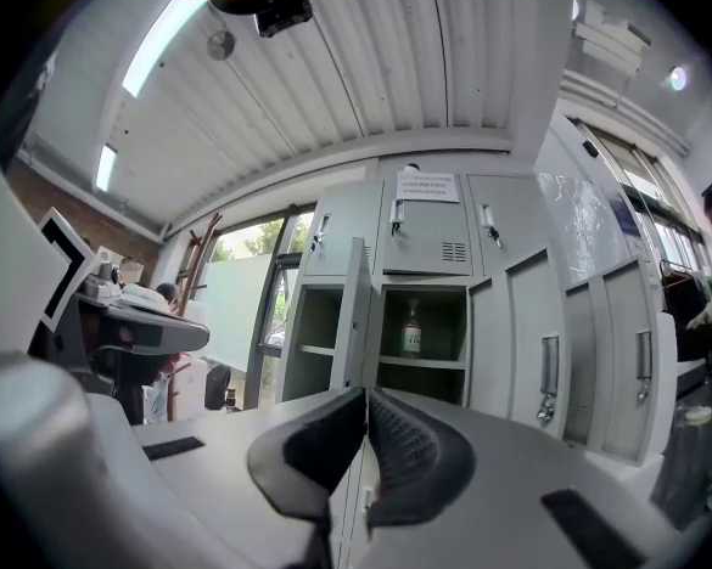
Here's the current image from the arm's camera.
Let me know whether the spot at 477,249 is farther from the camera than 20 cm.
yes
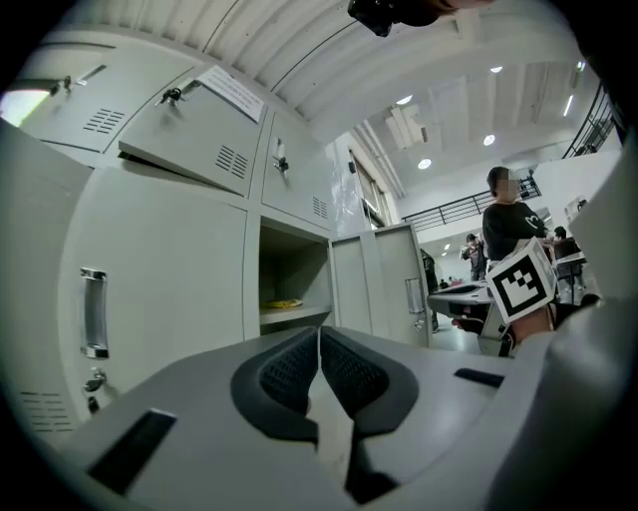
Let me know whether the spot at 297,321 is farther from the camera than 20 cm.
yes
